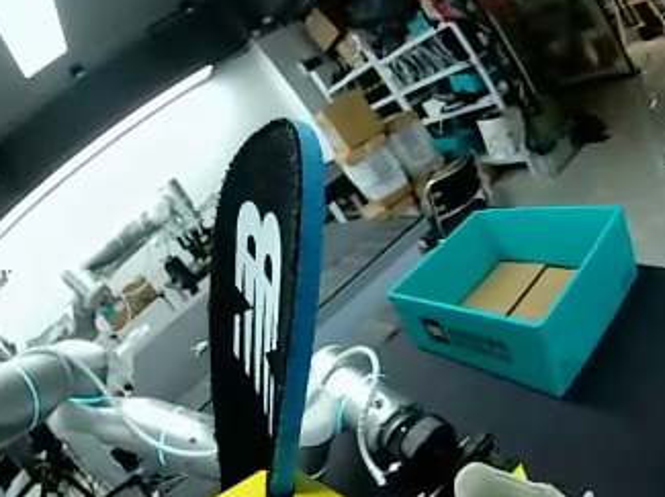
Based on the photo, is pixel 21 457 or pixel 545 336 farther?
pixel 21 457

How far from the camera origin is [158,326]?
3.918 meters

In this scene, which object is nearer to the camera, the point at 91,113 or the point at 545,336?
the point at 545,336

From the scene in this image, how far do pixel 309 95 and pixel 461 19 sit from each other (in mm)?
2542

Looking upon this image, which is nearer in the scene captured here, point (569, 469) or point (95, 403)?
point (569, 469)

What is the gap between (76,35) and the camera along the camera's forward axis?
3.255 meters

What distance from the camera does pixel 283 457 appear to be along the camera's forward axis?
0.093 metres

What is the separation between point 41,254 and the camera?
12.984 ft

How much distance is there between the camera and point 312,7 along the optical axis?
15.203 ft

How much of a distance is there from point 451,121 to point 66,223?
13.578ft

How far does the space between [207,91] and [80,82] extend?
1.519m

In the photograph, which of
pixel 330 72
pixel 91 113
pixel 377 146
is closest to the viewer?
pixel 377 146

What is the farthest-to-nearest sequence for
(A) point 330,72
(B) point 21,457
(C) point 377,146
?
(A) point 330,72 > (C) point 377,146 > (B) point 21,457

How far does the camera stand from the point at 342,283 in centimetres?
142.8

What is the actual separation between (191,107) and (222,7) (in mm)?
1443

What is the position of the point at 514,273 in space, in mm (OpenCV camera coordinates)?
(395, 42, 873)

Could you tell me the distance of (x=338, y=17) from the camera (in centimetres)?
438.1

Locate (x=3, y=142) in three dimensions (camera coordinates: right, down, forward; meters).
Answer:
(-3.631, -1.389, 3.733)

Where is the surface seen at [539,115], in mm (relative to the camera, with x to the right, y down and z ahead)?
(1573, -1050, 2904)

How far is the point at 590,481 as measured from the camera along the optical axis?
1.285 ft

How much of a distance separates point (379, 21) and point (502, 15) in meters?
1.074

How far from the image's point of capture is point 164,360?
6.166ft

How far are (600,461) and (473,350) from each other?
0.965 feet
